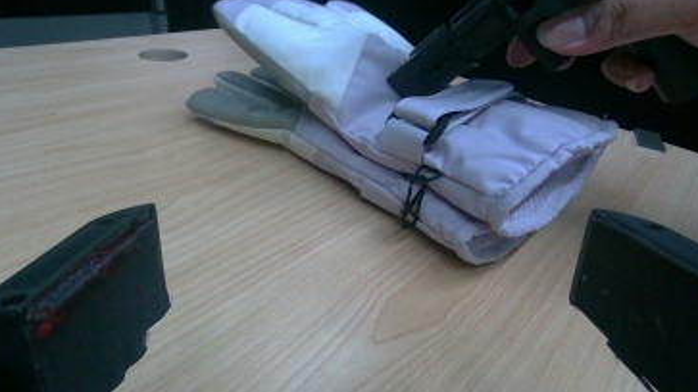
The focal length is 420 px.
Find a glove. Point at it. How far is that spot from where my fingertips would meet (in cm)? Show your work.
Where the fingertips would meet: at (364, 235), depth ≈ 11.4 cm
Glove: at (502, 152), depth ≈ 18.5 cm
Ahead = object depth − fingertip depth = 18.5 − 11.4 = 7.1 cm
Right of the fingertips ≈ 6.8 cm
Down from the fingertips ≈ -3.2 cm
Straight-line distance = √(ahead² + right² + down²) = √(7.1² + 6.8² + (-3.2)²) = 10.3 cm
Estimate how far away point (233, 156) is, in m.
0.274
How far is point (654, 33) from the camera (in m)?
0.173
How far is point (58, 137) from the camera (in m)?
0.271
